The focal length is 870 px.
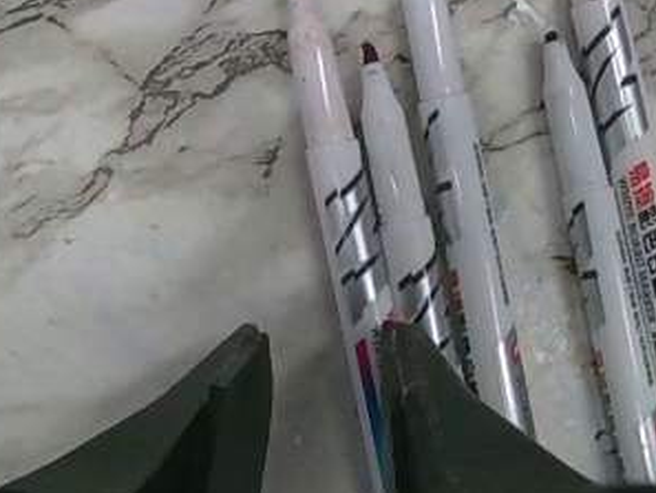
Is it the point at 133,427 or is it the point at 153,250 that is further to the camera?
the point at 153,250

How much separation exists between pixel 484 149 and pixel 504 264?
0.023m

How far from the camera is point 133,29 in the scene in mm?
159

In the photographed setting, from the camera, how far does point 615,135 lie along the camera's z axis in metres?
0.162

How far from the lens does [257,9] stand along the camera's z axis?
16.1 cm

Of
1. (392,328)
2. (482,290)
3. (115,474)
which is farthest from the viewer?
(482,290)

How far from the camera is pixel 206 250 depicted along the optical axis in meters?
0.163

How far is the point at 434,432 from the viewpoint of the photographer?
0.309ft

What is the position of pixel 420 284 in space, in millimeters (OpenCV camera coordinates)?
(17, 7, 159)

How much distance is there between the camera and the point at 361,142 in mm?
160

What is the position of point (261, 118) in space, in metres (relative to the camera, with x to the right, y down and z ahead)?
(-0.012, -0.024, 0.162)

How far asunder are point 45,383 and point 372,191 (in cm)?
7.0

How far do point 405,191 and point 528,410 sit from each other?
50 millimetres

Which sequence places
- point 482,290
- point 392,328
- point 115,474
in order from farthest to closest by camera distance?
point 482,290 > point 392,328 > point 115,474

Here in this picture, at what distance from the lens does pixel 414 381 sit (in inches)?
4.43

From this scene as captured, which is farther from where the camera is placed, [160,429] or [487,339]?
[487,339]

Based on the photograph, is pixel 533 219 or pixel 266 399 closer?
pixel 266 399

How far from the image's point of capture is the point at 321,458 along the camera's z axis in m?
0.167

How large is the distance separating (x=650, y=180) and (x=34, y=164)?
0.115m

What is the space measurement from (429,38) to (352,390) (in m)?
0.068

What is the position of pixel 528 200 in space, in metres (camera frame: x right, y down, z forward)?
(0.040, -0.009, 0.169)

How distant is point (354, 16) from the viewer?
16.3cm
